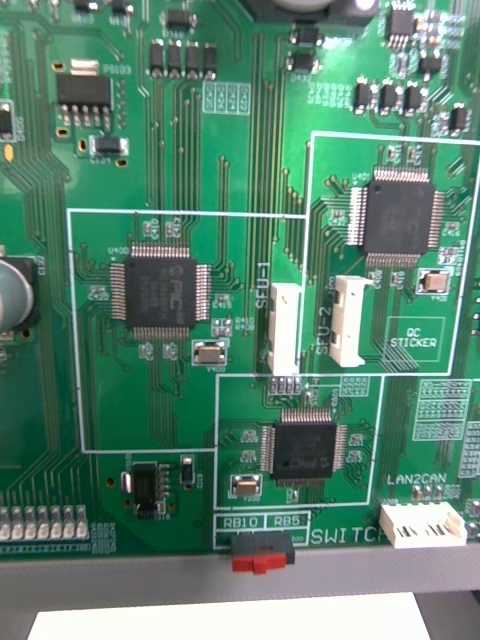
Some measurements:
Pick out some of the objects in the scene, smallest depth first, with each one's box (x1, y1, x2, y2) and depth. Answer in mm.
small black chip: [166, 9, 195, 30]; 49 mm
small black chip: [56, 74, 111, 109]; 49 mm
small black chip: [167, 42, 182, 78]; 50 mm
black square microchip: [387, 8, 415, 38]; 50 mm
small black chip: [94, 136, 122, 154]; 51 mm
small black chip: [418, 55, 442, 75]; 52 mm
small black chip: [354, 81, 372, 113]; 52 mm
small black chip: [379, 84, 397, 112]; 52 mm
small black chip: [404, 86, 422, 112]; 52 mm
small black chip: [449, 105, 469, 131]; 53 mm
white plastic connector: [268, 283, 301, 376]; 54 mm
white plastic connector: [329, 276, 373, 367]; 54 mm
green circuit board: [0, 0, 480, 560]; 55 mm
black square microchip: [125, 257, 197, 328]; 55 mm
black square microchip: [363, 179, 435, 255]; 55 mm
small black chip: [131, 463, 157, 518]; 61 mm
black square microchip: [272, 422, 337, 481]; 62 mm
white plastic connector: [380, 502, 467, 549]; 65 mm

